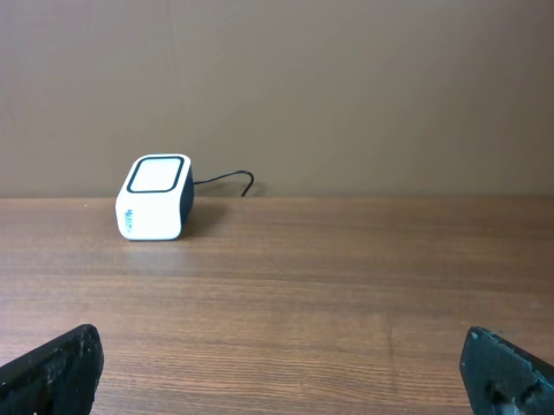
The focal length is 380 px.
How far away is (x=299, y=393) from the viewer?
295 millimetres

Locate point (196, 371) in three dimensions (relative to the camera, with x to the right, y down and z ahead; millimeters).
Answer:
(-68, 140, 318)

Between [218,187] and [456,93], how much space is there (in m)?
0.408

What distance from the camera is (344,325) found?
35.9 centimetres

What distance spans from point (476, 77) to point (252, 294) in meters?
0.445

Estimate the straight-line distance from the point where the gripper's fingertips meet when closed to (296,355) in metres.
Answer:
0.255

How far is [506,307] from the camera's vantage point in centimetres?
37.2

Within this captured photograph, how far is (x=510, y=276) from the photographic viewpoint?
1.364 feet

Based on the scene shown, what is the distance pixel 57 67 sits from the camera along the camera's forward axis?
59.6 centimetres

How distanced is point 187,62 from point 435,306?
48.0 centimetres

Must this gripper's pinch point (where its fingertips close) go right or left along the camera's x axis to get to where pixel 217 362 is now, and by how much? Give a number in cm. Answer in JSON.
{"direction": "left", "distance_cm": 5.3}

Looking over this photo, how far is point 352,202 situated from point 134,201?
1.092 feet

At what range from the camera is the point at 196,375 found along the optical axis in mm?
316

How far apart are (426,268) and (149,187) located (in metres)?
0.377

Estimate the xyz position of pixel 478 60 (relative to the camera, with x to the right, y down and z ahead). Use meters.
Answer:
(0.289, -0.211, 0.528)

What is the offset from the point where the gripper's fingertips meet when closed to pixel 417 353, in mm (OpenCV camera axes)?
(122, 93, 230)

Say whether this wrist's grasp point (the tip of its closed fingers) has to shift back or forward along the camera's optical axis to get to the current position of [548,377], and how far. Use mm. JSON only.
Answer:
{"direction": "back", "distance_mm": 29}

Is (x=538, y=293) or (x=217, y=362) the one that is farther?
(x=538, y=293)

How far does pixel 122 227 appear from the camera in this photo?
0.514 m

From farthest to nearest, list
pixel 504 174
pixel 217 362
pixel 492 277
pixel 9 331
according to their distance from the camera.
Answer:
pixel 504 174 → pixel 492 277 → pixel 9 331 → pixel 217 362

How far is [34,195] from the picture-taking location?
0.709 metres

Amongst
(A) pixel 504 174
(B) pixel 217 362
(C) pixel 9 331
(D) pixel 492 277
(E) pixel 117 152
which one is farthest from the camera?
(E) pixel 117 152

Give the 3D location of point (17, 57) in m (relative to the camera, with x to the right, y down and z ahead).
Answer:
(-0.412, -0.240, 0.595)

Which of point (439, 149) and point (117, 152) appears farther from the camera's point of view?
point (117, 152)

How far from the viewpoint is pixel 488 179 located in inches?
23.78

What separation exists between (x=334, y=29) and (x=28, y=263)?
1.708ft

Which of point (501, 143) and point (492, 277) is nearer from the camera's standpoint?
point (492, 277)
